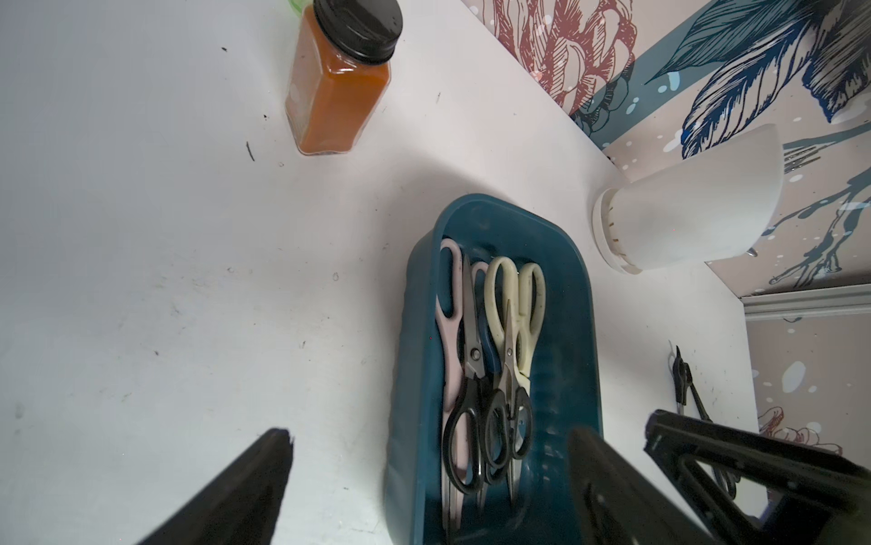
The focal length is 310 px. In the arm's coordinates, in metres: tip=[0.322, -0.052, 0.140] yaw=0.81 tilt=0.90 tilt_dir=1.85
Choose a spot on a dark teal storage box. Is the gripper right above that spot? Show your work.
Dark teal storage box: pixel (494, 230)
Spot straight below the gripper: (324, 397)
Offset right in the picture ≈ 0.122 m
Offset up in the picture ≈ 0.121 m
Picture right, in the arm's axes = (cos(yaw), sin(yaw)) = (cos(0.81), sin(0.81)) = (0.689, 0.724)
Picture up, in the arm's axes = (-sin(yaw), cos(yaw)) = (-0.724, 0.689)
Move = offset right × picture right + offset up × picture up = 0.122 × (0.689, 0.724) + 0.121 × (-0.724, 0.689) = (-0.004, 0.172) m
New position = tip + move = (0.322, -0.052) + (-0.004, 0.172) = (0.318, 0.120) m
Distance to move = √((-0.004)² + 0.172²) = 0.172 m
Lined up (within 0.02 m)? 0.172 ≥ 0.02, so no
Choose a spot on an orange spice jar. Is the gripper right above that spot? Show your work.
Orange spice jar: pixel (349, 31)
Spot straight below the gripper: (324, 397)
Offset right in the picture ≈ -0.029 m (as if seen from straight overhead; perspective puts the point's pixel right of the landing spot)
Offset up in the picture ≈ 0.162 m
Picture right, in the arm's axes = (cos(yaw), sin(yaw)) = (cos(0.81), sin(0.81)) = (0.689, 0.724)
Picture up, in the arm's axes = (-sin(yaw), cos(yaw)) = (-0.724, 0.689)
Move = offset right × picture right + offset up × picture up = -0.029 × (0.689, 0.724) + 0.162 × (-0.724, 0.689) = (-0.137, 0.091) m
New position = tip + move = (0.322, -0.052) + (-0.137, 0.091) = (0.185, 0.039) m
Distance to move = √((-0.137)² + 0.091²) = 0.164 m
Lined up (within 0.02 m)? 0.164 ≥ 0.02, so no
